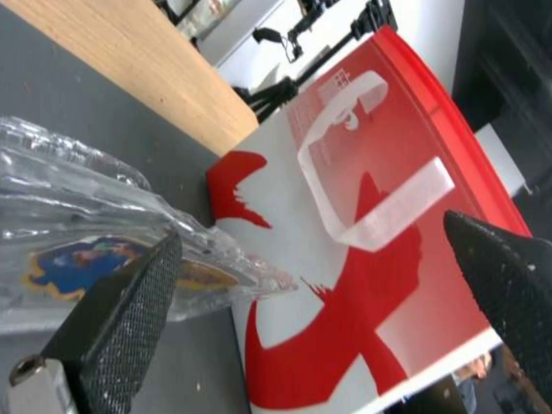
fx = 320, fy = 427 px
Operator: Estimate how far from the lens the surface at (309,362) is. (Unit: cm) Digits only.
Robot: 30.8
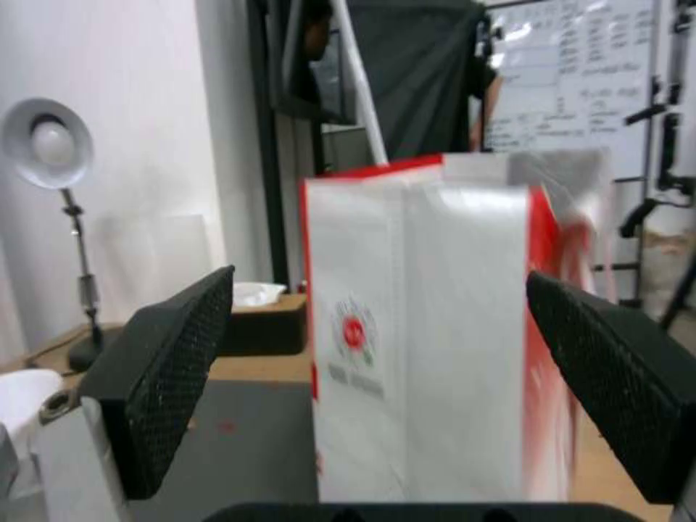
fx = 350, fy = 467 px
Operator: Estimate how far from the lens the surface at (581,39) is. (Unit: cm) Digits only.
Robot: 215.0
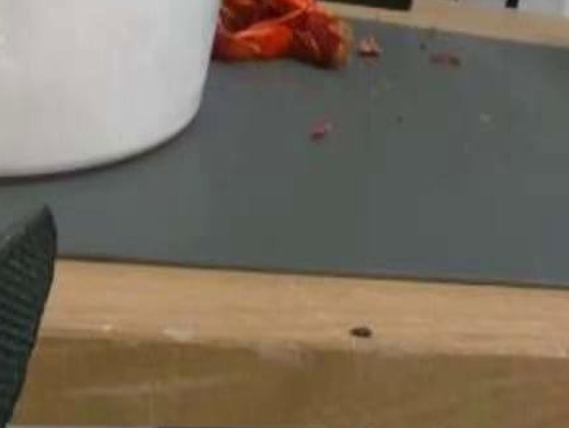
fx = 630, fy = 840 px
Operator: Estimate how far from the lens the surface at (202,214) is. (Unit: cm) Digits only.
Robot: 21.8
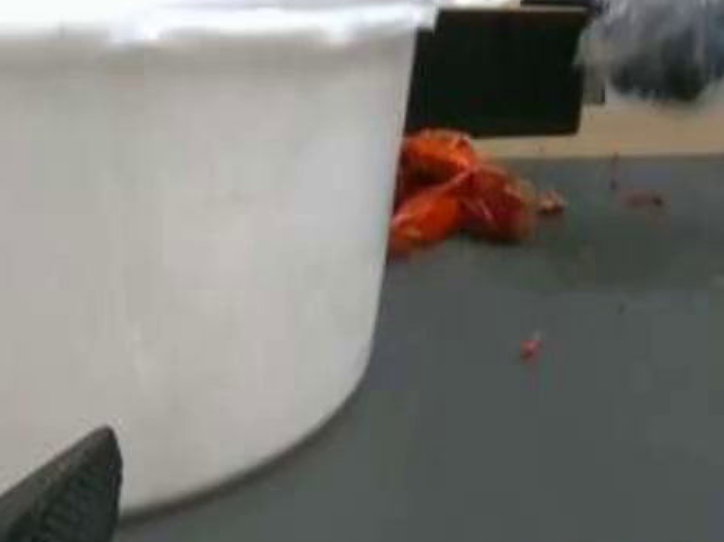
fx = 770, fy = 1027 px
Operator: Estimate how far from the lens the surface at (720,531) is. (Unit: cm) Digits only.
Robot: 18.5
